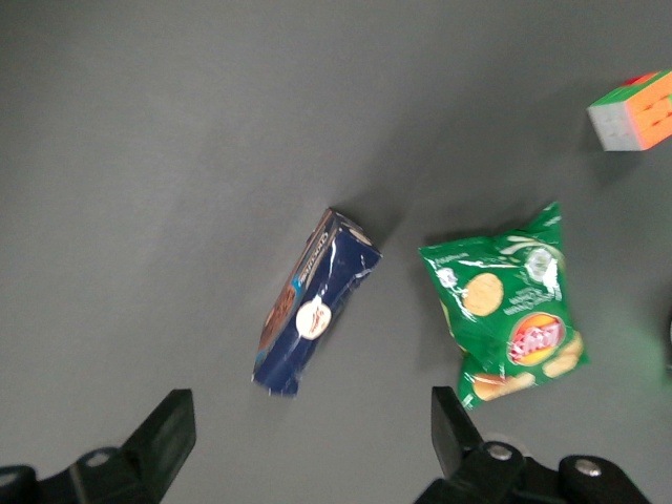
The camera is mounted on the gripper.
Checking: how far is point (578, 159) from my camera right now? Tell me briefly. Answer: 30.1 cm from the camera.
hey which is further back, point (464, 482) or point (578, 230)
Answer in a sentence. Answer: The farther one is point (578, 230).
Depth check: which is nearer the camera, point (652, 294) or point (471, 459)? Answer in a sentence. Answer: Point (471, 459) is closest.
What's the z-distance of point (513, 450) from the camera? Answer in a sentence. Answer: The camera is 10.2 cm from point (513, 450).
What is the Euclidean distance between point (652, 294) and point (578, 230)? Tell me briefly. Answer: ~9.5 cm
